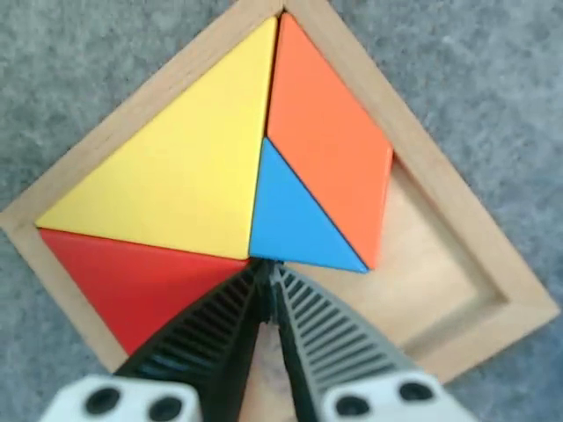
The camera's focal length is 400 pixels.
How far away from the viewer does the wooden tray located at <432, 255> sit (centimetres)? A rough figure will do. Return JSON. -> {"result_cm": 12}
Estimate the camera's range to the surface at <230, 310>. Give it in centimetres. A rough figure will do. Return JSON. -> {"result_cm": 10}
Quick one: depth of the surface at <404, 360> (centimetres)? A rough figure will do. Return JSON. -> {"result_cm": 8}
How far into the scene is the surface at <36, 113>, counting from the camera (centimetres)? A rough figure will do. Return JSON. -> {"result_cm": 13}
How much distance separates the camera from the surface at <504, 152> (centimetres)? A rough figure will do. Return JSON. -> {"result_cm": 11}
